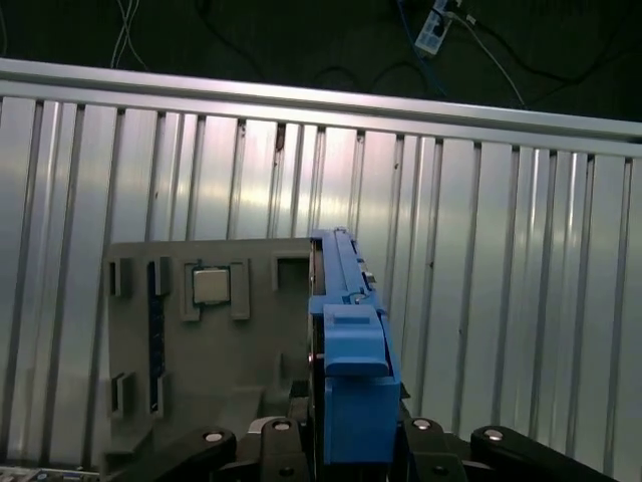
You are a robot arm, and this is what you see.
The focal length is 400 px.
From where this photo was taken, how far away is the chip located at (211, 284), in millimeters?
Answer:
It's 375 millimeters away.
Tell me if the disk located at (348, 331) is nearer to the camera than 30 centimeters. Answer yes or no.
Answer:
yes
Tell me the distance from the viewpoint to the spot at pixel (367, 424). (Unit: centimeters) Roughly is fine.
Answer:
Its depth is about 11 centimeters.
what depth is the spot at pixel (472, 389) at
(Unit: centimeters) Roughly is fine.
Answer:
About 40 centimeters from the camera.
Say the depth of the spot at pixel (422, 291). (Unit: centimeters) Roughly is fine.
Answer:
It's roughly 40 centimeters from the lens.
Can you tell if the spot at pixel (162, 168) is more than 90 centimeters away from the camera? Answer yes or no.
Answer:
no
